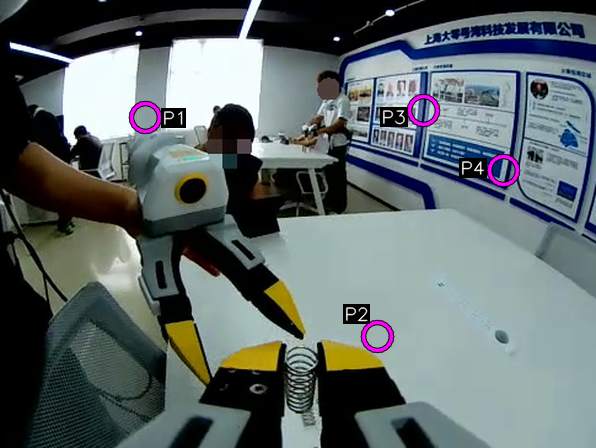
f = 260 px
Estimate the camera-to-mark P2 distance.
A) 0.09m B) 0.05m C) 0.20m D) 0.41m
D) 0.41m
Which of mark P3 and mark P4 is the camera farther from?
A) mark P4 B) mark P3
B) mark P3
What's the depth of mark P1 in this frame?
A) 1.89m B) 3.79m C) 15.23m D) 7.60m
B) 3.79m
